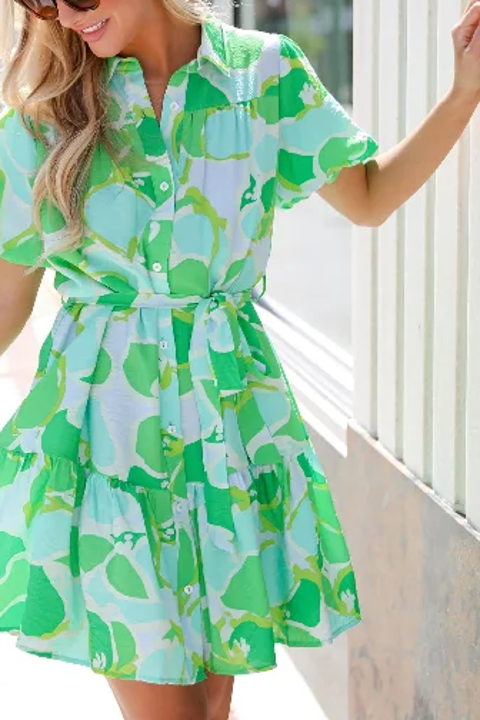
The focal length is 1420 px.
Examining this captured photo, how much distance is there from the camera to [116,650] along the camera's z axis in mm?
2097

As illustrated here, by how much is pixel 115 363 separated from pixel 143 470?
169mm

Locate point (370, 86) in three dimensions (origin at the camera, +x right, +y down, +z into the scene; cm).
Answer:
(25, -53, 272)

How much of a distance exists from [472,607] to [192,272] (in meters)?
0.70

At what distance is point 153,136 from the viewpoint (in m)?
2.14

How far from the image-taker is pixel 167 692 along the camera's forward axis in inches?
84.6

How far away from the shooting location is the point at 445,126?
2197 mm

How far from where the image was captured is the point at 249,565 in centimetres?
214

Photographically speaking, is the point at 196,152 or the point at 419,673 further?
the point at 419,673

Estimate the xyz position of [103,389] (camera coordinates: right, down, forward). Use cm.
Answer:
(-21, 4, 216)

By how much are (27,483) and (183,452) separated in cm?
26

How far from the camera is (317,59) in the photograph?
4.64 meters

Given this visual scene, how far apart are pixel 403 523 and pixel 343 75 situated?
6.89 feet

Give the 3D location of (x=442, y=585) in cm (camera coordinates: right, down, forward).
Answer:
(34, 38, 242)

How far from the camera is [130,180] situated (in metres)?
2.13

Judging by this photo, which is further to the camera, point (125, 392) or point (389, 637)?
point (389, 637)

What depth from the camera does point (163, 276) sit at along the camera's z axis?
7.02ft

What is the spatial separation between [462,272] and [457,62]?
34cm

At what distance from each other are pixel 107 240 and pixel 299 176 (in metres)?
0.34

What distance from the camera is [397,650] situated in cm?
270
